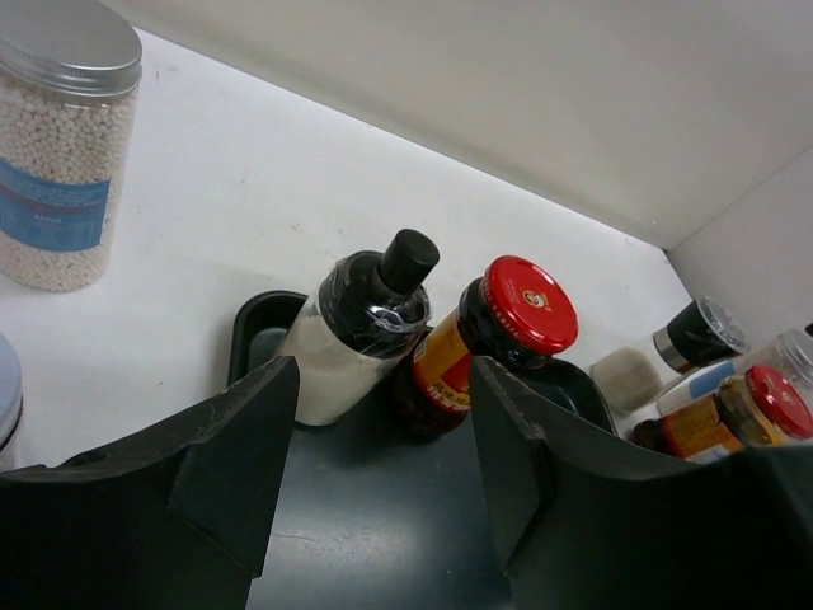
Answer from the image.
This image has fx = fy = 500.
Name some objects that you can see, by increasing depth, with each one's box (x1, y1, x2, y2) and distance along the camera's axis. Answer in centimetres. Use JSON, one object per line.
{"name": "jar of white beads", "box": [0, 0, 141, 291], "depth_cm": 19.1}
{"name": "white bottle black cap", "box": [376, 229, 440, 297], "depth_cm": 23.5}
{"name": "clear plastic bottle", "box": [277, 230, 440, 426], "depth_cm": 24.6}
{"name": "red lid glass jar", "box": [390, 255, 578, 436], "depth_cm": 26.9}
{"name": "black tray", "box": [229, 292, 514, 610], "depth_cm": 30.6}
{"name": "black tray", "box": [229, 291, 615, 433], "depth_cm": 33.7}
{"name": "red lid glass jar", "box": [631, 365, 813, 464], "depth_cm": 38.4}
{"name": "clear plastic bottle", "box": [589, 296, 748, 416], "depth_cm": 42.2}

